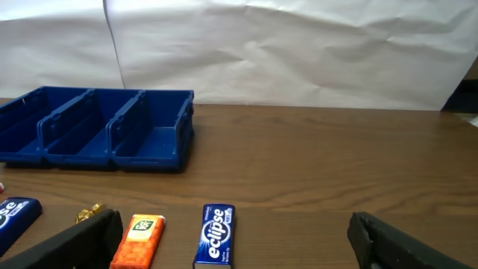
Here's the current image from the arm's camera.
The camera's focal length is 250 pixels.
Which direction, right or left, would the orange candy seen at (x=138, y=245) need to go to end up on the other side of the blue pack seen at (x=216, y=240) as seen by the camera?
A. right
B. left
A.
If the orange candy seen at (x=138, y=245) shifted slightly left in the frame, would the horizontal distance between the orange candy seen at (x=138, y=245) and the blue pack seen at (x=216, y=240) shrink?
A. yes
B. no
B.
